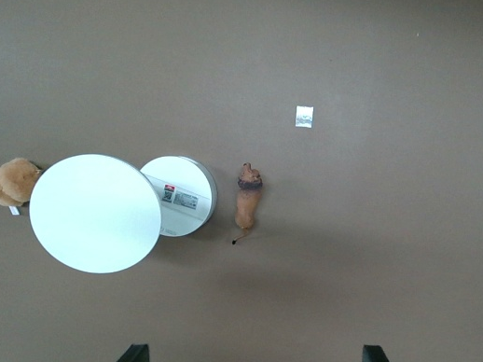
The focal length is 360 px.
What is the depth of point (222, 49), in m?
0.519
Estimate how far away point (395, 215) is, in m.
0.552
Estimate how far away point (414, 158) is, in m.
0.537
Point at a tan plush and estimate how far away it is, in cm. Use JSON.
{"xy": [10, 184], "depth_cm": 51.3}
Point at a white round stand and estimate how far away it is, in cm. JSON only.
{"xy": [185, 185], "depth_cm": 52.1}
